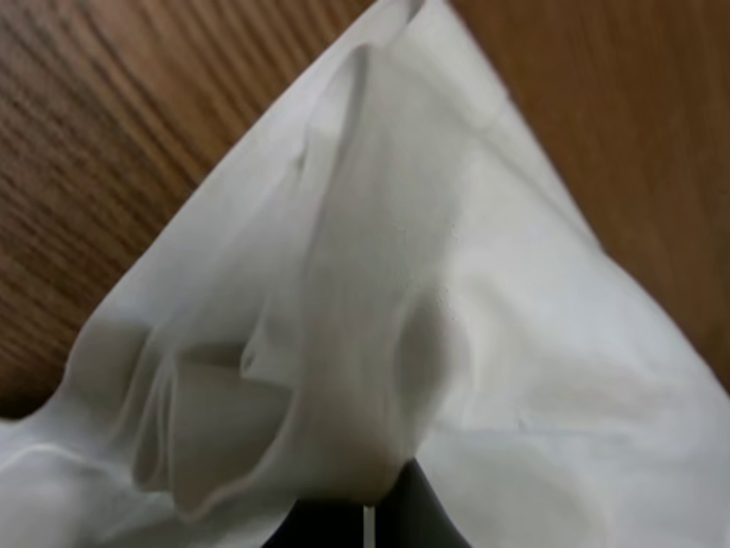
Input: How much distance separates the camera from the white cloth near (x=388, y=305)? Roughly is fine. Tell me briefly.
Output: Roughly 9 cm.
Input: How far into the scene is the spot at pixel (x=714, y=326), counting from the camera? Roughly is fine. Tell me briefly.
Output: Depth: 16 cm.
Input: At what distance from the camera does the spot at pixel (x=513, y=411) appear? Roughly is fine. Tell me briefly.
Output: 12 cm from the camera.
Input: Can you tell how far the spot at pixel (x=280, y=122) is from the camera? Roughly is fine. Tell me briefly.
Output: The camera is 8 cm from the spot at pixel (x=280, y=122).
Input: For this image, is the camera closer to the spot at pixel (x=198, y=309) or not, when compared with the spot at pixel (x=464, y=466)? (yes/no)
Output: Yes.
